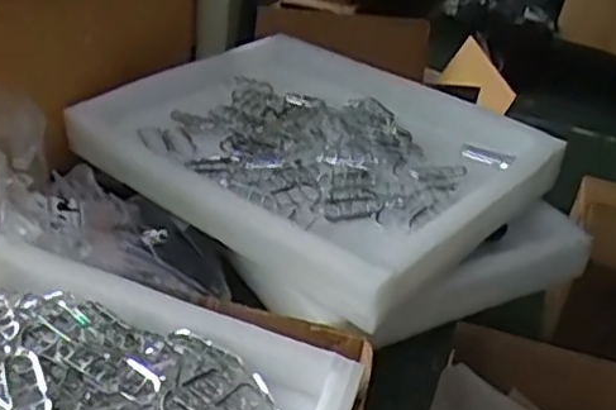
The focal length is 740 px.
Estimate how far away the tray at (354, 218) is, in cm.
67.8
